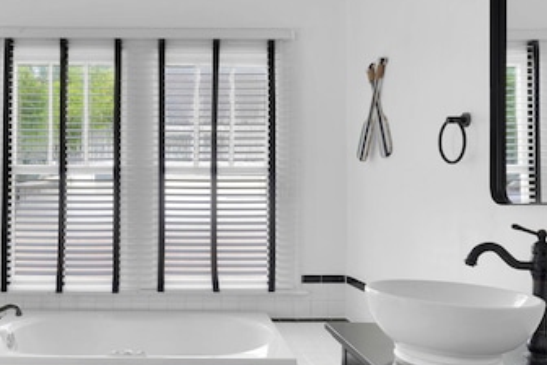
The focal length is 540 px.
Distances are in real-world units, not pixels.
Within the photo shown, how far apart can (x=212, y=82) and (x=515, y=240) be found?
1.96 m

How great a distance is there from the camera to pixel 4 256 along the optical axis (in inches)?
117

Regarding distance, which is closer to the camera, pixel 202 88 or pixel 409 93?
pixel 409 93

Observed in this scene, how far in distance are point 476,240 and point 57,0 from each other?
2589 mm

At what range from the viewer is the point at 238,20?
128 inches

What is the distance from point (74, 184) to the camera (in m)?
3.06

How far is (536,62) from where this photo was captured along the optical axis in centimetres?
163

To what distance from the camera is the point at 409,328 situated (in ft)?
3.88

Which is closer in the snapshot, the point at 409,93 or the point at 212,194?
the point at 409,93

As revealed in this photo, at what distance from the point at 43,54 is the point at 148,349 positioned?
182cm

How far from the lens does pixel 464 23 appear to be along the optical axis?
2052mm

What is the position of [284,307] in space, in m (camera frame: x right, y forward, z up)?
(0.05, 3.25, -0.74)

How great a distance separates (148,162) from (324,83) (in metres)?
1.14

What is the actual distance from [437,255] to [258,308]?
132cm

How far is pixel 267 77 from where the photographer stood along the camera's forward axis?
3.26 metres

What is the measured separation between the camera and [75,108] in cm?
308

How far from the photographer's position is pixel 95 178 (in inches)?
121

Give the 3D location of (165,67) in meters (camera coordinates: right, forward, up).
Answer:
(-0.64, 3.17, 0.67)

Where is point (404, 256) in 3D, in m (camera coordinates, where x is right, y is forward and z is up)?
(0.56, 2.51, -0.33)

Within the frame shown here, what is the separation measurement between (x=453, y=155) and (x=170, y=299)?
1.79 m

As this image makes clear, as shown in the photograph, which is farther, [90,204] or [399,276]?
[90,204]
